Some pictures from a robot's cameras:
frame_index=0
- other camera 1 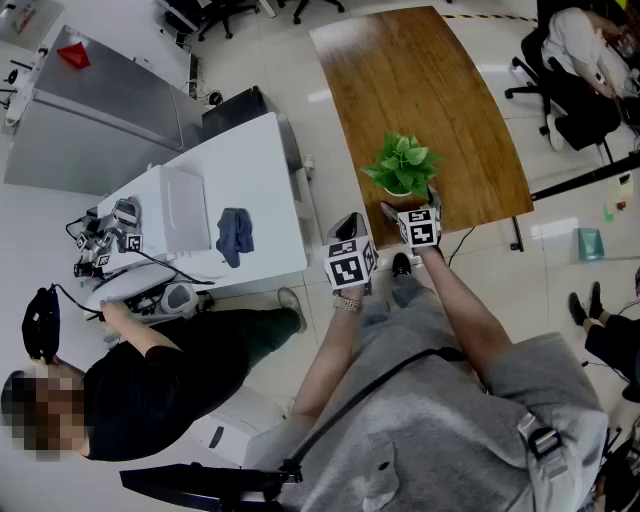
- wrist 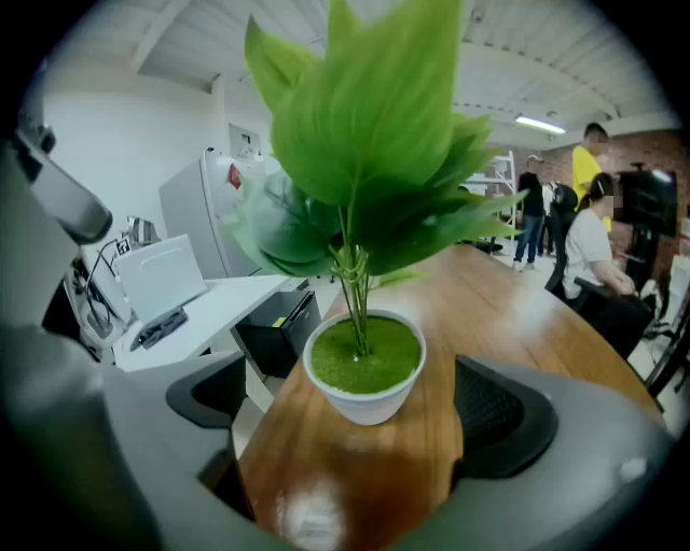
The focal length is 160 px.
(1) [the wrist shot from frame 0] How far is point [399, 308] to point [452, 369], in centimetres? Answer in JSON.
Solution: {"answer_cm": 17}
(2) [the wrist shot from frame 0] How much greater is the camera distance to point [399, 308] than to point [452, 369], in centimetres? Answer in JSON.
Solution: {"answer_cm": 15}
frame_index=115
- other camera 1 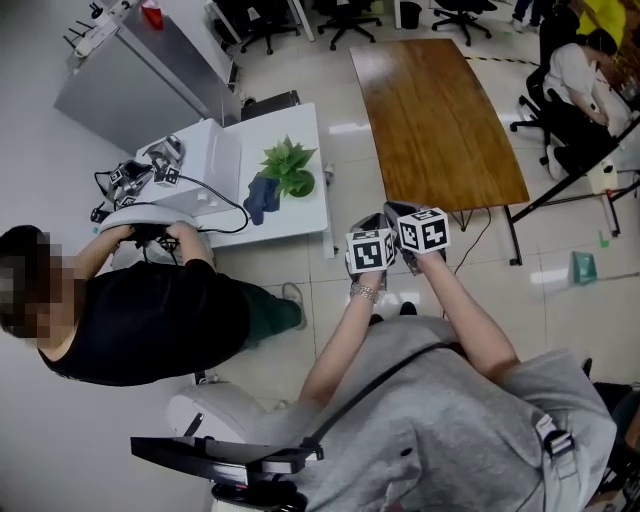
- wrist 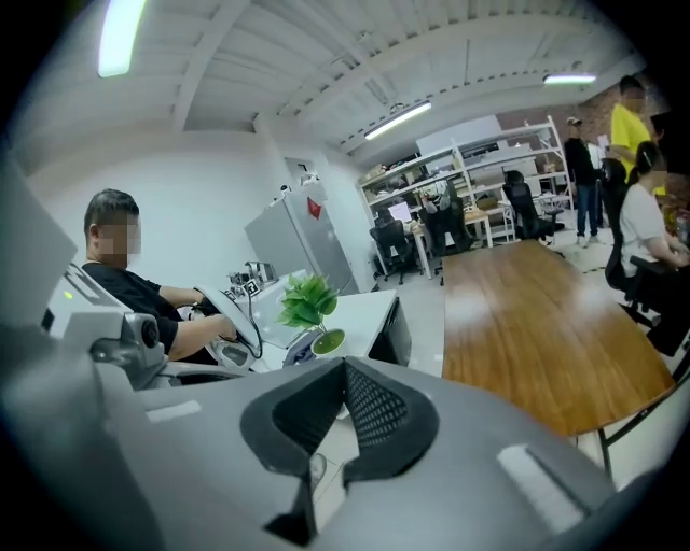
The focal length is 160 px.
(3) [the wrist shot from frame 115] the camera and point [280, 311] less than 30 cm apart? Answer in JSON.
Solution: {"answer": false}
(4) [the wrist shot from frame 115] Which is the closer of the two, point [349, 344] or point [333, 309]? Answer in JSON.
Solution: {"answer": "point [333, 309]"}
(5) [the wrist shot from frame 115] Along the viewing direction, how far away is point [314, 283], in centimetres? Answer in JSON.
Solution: {"answer_cm": 39}
